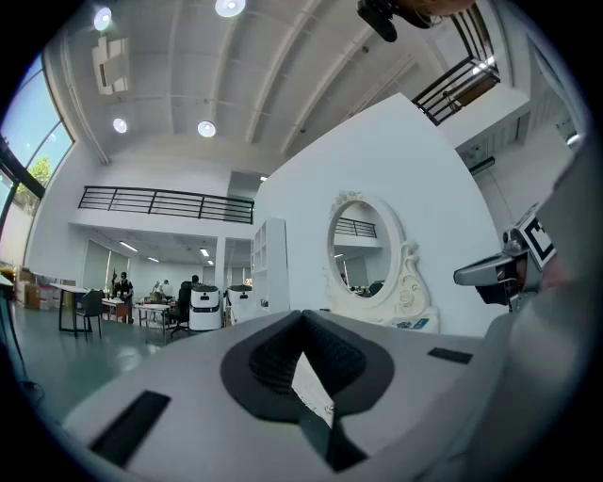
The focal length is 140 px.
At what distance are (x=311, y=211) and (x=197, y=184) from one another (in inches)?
168.57

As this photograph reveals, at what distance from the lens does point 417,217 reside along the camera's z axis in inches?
19.40

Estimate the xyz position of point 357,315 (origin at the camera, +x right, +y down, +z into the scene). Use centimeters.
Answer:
(32.7, 43.0, 70.5)

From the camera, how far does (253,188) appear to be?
4.95 meters

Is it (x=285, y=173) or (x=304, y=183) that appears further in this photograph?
(x=285, y=173)

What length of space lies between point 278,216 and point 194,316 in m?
2.36

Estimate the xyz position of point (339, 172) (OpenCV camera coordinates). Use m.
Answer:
(0.299, -0.490, 0.968)

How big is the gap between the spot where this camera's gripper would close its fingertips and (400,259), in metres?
0.60

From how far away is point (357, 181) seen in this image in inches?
31.93

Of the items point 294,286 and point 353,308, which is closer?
point 353,308

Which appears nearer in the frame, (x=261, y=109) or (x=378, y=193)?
(x=378, y=193)

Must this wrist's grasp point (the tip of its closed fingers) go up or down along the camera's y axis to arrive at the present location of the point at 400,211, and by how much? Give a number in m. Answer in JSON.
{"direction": "up", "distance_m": 0.180}

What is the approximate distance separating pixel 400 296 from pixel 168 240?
194.18 inches

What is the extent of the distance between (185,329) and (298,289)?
278.3 centimetres

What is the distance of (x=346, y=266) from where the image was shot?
87.4 cm

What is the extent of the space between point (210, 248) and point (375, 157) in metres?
4.76

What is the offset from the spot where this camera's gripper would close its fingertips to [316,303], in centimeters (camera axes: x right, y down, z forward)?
(13.1, 47.3, 98.4)

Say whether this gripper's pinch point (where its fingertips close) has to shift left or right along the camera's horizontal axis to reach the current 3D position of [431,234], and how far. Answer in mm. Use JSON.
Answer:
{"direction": "right", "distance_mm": 511}

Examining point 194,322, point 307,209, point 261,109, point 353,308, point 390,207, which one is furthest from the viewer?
point 261,109

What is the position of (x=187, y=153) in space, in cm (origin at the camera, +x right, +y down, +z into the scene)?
(-376.8, -288.0, 362.1)

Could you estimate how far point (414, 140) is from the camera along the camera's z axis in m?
0.49

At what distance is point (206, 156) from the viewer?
398.1cm

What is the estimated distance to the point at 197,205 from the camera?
3.51 m

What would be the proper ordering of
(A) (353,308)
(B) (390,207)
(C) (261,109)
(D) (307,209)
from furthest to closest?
1. (C) (261,109)
2. (D) (307,209)
3. (A) (353,308)
4. (B) (390,207)

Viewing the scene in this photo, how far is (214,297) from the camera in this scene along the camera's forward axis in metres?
2.37

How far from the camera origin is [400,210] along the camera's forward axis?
562mm

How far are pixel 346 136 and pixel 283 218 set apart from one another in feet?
3.98
